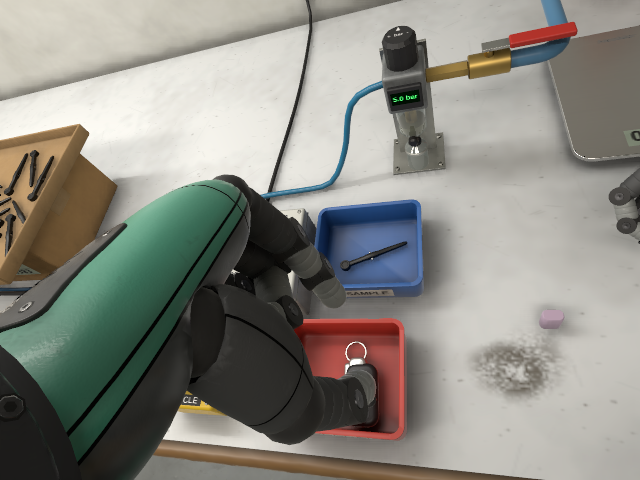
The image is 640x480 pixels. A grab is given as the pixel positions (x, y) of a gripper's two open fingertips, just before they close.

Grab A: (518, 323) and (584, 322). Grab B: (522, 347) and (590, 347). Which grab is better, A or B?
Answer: A

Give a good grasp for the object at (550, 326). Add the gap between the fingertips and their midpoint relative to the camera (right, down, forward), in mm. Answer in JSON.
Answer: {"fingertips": [[547, 306], [554, 338]], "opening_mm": 33, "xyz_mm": [231, 82, 403]}

